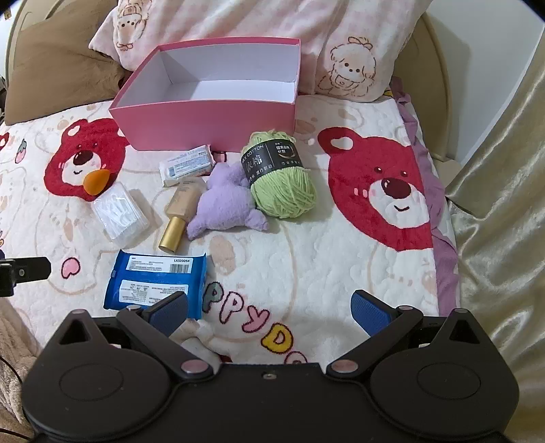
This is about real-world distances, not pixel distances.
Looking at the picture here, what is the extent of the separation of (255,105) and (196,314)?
26.6 centimetres

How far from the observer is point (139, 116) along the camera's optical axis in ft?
1.048

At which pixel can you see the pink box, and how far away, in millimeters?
(208, 116), 318 millimeters

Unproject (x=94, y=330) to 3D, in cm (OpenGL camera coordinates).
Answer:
(-5.6, -3.1, -6.5)

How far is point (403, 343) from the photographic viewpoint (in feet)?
0.224

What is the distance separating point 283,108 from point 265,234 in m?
0.164

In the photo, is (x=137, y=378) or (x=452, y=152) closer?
(x=137, y=378)

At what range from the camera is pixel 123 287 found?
287 mm

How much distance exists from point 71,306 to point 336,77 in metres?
0.591

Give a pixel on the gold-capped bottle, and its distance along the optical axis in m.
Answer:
(181, 213), 0.327 m

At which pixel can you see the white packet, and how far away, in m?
[186,164], 0.359 m

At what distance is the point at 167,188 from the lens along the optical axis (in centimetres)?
37.0

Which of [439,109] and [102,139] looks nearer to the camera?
[102,139]

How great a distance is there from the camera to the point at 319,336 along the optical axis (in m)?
0.276

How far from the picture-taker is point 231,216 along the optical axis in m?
0.324

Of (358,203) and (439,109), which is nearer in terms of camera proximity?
(358,203)

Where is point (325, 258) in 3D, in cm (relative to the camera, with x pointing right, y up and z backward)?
(7.4, -2.9, -31.8)

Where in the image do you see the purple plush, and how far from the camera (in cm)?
(225, 204), 32.5 cm

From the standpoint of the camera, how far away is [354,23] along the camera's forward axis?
0.321 meters

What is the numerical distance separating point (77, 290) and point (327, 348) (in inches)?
13.80

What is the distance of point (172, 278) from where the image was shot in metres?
0.295

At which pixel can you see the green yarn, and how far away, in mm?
[281, 179], 299 mm
